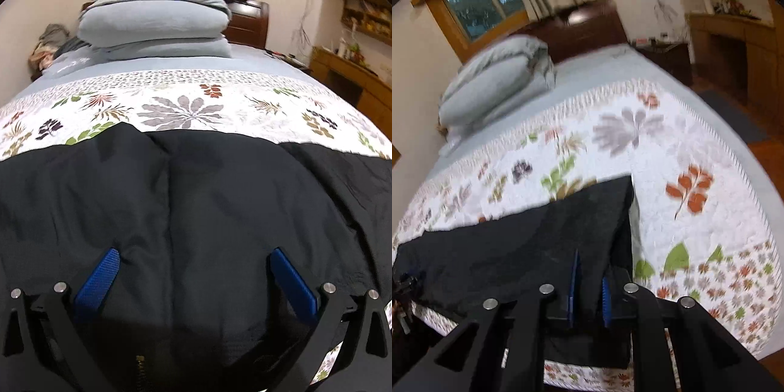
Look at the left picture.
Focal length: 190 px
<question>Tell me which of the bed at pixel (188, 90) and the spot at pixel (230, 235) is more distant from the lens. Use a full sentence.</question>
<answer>As for the bed at pixel (188, 90) and the spot at pixel (230, 235), the farther away is the bed at pixel (188, 90).</answer>
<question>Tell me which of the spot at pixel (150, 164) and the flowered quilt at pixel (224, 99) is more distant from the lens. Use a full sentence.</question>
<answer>As for the spot at pixel (150, 164) and the flowered quilt at pixel (224, 99), the farther away is the flowered quilt at pixel (224, 99).</answer>
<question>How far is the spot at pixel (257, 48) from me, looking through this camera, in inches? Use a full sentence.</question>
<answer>The estimated depth of the spot at pixel (257, 48) from the camera is 52.0 in.</answer>
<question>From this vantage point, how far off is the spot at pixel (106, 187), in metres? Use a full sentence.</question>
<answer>In this image, the depth of the spot at pixel (106, 187) is roughly 0.136 m.</answer>
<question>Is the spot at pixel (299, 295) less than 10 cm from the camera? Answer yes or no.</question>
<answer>yes</answer>
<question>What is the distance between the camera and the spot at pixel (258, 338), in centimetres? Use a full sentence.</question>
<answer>Seen from the camera, the spot at pixel (258, 338) lies at a depth of 7.9 cm.</answer>
